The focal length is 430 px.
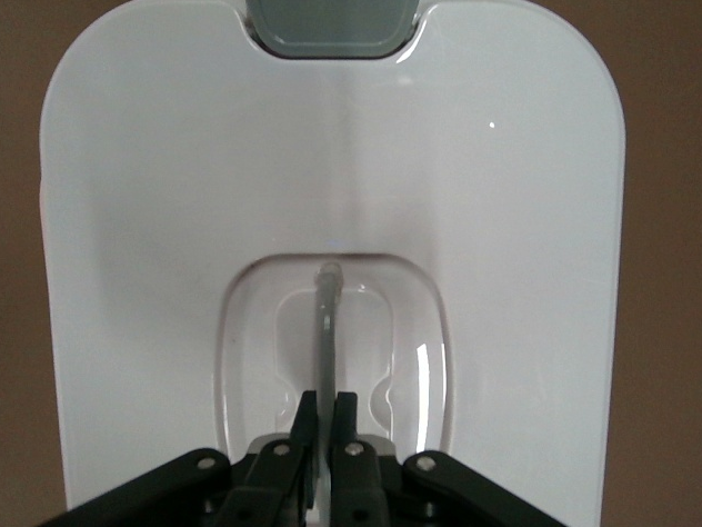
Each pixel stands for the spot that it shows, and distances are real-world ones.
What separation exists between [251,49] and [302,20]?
0.071ft

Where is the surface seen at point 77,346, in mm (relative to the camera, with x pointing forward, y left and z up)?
(171, 109, -33)

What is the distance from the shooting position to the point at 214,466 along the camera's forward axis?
10.9 centimetres

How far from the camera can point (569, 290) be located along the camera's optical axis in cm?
17.3

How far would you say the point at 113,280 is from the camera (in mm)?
169

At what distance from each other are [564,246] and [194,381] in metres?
0.159

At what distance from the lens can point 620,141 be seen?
0.553 feet

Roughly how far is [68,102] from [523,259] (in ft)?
0.607

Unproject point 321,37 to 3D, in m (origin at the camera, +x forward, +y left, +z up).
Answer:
(0.158, 0.011, 0.083)

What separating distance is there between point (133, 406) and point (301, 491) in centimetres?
9.5

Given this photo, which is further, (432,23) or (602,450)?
(602,450)

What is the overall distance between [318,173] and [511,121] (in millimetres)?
77

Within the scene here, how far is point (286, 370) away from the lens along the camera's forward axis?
0.175 m

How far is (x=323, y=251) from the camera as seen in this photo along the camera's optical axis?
171 millimetres

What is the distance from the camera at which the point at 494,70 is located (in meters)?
0.162

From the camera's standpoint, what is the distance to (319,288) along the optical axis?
6.67 inches

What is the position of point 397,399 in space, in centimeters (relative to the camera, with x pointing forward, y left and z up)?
(17.6, -1.9, -5.6)

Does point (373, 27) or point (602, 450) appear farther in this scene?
point (602, 450)

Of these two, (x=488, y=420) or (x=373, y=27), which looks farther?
(x=488, y=420)

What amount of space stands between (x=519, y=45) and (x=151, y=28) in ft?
0.449

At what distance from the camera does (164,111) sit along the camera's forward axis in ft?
0.536
